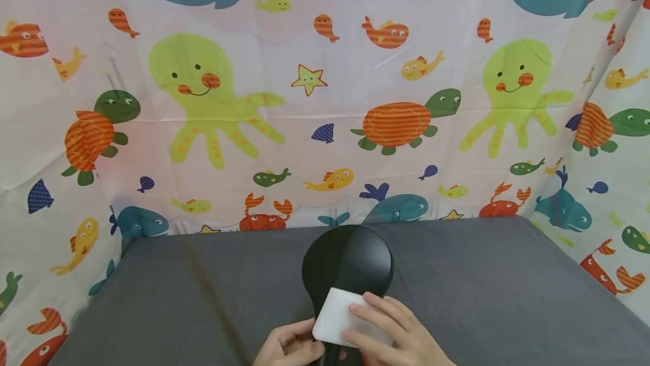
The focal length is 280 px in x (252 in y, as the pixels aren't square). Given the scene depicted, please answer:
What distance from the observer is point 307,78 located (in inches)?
20.45

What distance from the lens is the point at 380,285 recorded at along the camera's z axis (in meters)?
0.348

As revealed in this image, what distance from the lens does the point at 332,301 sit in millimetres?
331

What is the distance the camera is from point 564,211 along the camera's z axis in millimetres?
760

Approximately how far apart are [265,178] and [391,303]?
414mm

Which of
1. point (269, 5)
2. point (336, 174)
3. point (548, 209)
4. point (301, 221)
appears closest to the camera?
point (269, 5)

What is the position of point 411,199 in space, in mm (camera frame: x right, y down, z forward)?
(221, 45, 715)

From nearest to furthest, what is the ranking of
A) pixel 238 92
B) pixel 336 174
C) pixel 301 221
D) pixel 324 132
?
pixel 238 92 → pixel 324 132 → pixel 336 174 → pixel 301 221

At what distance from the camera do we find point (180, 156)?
23.91 inches

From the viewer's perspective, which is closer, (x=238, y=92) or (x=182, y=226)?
(x=238, y=92)

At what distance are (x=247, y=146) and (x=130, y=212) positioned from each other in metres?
0.335

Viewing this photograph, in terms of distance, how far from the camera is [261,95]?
53.7cm

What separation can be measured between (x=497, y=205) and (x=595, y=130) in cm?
28.5

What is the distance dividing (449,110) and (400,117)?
0.103 meters

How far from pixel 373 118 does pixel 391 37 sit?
6.48 inches

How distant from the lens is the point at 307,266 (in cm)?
40.5

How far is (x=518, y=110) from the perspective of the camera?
592 millimetres

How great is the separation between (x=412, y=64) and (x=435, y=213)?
1.400ft

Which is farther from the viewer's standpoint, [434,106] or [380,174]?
[380,174]

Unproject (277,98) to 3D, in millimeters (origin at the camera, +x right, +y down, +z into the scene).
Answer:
(-89, -177, 544)

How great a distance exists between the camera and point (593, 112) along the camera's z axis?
0.624 m

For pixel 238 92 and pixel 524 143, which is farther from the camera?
pixel 524 143

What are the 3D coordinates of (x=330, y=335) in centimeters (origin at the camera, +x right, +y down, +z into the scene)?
(0.7, 18.8, 31.8)
